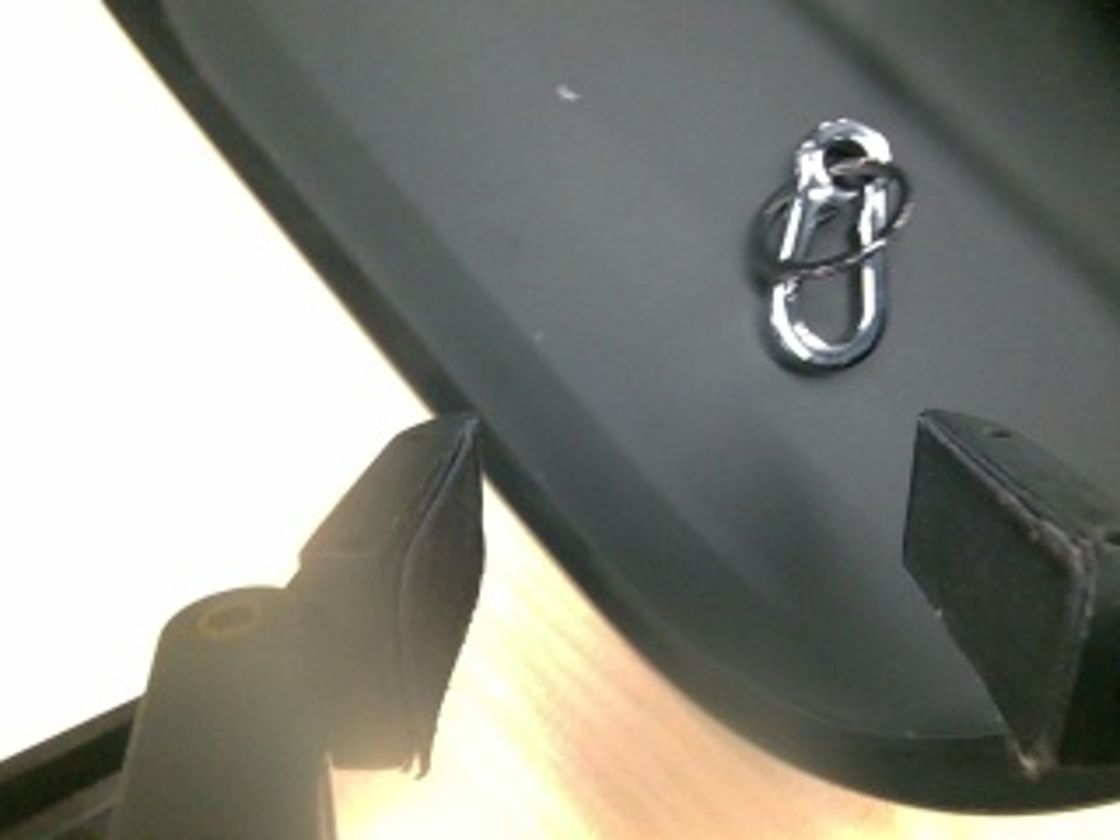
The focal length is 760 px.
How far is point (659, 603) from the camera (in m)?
0.152
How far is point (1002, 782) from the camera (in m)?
0.115
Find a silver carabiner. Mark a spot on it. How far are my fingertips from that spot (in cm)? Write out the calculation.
Where the fingertips would meet: at (689, 463), depth ~ 11.2 cm
Silver carabiner: at (862, 183), depth ~ 15.5 cm
Forward = object depth - fingertip depth = 15.5 - 11.2 = 4.3 cm
Right of the fingertips ~ 3.9 cm
Down from the fingertips ~ -5.4 cm
Straight-line distance = sqrt(forward**2 + right**2 + down**2) = sqrt(4.3**2 + 3.9**2 + (-5.4)**2) = 7.9 cm
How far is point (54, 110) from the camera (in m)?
0.167
